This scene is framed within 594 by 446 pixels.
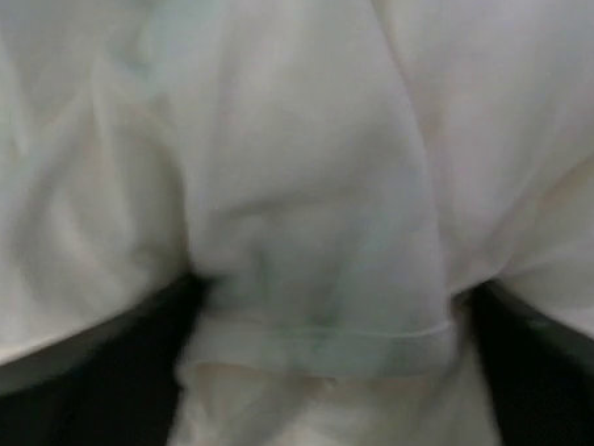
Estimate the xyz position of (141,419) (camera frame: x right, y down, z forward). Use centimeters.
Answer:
(-3.2, 4.1, 11.1)

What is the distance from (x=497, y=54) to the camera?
0.343 feet

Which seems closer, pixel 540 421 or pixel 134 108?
pixel 540 421

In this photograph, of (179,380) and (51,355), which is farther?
(179,380)

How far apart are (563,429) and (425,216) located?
0.161 ft

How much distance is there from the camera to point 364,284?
0.391 feet

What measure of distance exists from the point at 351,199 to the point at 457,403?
0.058 m

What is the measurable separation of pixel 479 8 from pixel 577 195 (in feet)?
0.157

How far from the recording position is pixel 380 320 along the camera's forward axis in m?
0.120

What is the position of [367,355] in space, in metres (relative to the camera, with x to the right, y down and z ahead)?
(0.017, 0.031, 0.121)

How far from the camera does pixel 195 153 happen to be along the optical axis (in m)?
0.121

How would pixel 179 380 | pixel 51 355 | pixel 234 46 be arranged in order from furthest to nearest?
pixel 179 380
pixel 234 46
pixel 51 355

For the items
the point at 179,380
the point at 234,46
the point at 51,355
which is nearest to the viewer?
the point at 51,355

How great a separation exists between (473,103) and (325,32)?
36mm

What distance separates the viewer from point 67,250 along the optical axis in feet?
0.433

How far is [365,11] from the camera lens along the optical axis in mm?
106

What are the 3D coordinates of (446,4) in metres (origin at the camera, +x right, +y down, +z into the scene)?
(0.031, -0.045, 0.103)

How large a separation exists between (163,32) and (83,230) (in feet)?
0.172

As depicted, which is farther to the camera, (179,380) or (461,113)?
(179,380)

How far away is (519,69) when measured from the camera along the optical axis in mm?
105

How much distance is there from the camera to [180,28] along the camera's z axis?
0.385ft

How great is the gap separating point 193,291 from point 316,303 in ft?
0.116

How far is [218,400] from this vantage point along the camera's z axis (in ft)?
0.439
